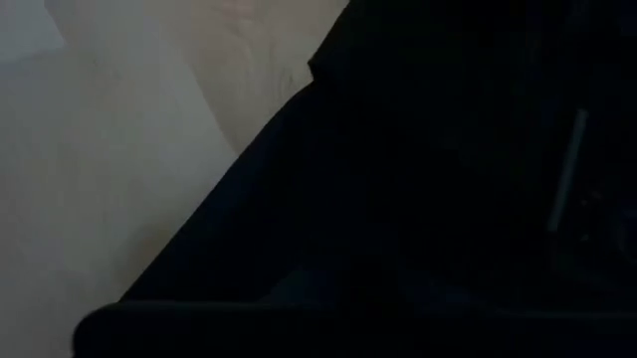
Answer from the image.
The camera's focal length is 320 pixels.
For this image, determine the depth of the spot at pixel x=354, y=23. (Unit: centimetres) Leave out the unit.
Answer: 18.0
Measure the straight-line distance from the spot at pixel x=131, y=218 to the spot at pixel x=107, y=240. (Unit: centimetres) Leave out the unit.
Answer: 1.3
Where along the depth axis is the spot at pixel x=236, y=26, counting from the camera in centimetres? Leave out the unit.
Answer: 16.7
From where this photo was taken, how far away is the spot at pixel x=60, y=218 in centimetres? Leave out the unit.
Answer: 13.9
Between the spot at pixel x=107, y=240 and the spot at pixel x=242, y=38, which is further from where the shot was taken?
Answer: spot at pixel x=242, y=38
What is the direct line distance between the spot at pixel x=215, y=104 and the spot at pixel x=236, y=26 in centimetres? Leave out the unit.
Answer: 4.4
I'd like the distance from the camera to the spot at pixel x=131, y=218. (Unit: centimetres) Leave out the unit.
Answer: 14.6
